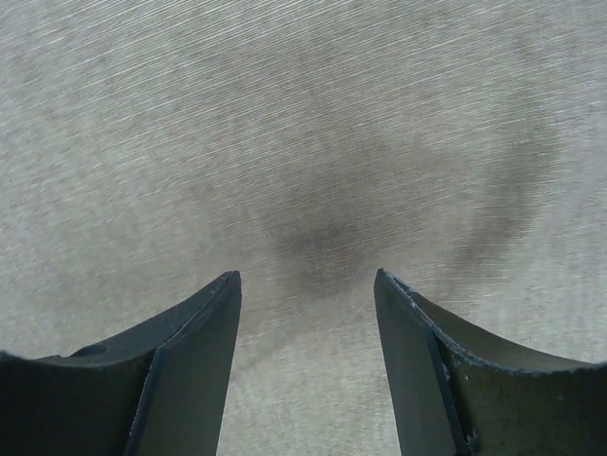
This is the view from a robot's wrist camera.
dist the spot at pixel (188, 129) to the spot at pixel (352, 77), in inches? Roughly is fine.
3 inches

Depth to the spot at pixel (489, 287), please. I need it in inches. Roughly is fine.
7 inches

Give me the difference in range between the spot at pixel (137, 95) and the spot at pixel (442, 348), the first being farther. I need it in inches. Roughly is fine.
3 inches

Estimate the true distance between the spot at pixel (405, 414) and the spot at pixel (137, 95). I need it in inches. Roughly is fine.
6 inches

Distance from the spot at pixel (473, 146) to the spot at pixel (442, 348), in inches? Roughly is fine.
4 inches

